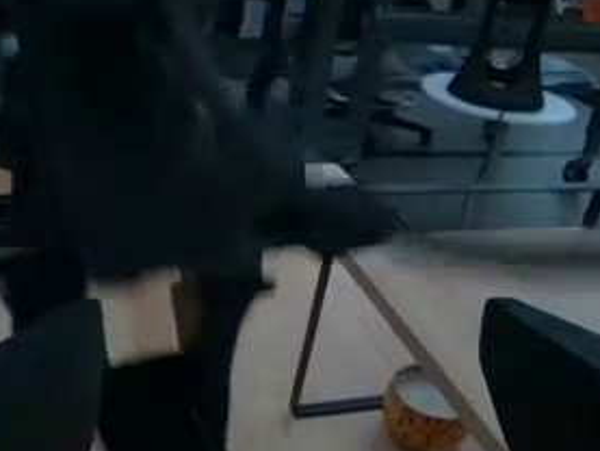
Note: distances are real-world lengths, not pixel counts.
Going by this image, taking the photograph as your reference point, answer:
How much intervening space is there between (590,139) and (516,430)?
3381 mm

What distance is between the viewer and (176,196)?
0.198 metres

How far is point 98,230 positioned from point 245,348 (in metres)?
0.388

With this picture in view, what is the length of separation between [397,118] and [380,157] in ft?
0.960

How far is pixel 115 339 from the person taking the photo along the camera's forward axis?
21.37 inches

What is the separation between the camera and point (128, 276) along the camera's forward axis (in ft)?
0.666

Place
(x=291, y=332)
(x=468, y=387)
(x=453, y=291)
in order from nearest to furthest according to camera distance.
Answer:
(x=468, y=387)
(x=453, y=291)
(x=291, y=332)

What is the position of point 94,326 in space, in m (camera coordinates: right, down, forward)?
(-0.029, 0.014, 0.098)

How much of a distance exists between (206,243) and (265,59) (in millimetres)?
2824

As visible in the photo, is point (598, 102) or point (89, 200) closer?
point (89, 200)

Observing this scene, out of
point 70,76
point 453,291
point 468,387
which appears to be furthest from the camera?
point 453,291

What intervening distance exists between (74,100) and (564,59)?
3.228m

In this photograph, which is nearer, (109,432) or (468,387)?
(109,432)

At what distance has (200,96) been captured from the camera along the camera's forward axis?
0.624 feet

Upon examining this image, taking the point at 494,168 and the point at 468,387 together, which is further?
the point at 494,168

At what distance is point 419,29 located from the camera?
2552mm

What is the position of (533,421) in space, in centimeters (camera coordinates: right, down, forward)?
(3.0, 2.5, 9.5)

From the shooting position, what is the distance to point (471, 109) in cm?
180.8

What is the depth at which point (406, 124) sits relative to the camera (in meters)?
3.317

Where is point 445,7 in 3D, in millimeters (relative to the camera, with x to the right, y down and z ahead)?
(531, -810, 2673)

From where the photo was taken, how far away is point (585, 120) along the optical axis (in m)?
3.242

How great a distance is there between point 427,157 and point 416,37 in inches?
27.80

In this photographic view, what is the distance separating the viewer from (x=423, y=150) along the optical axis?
3.250m
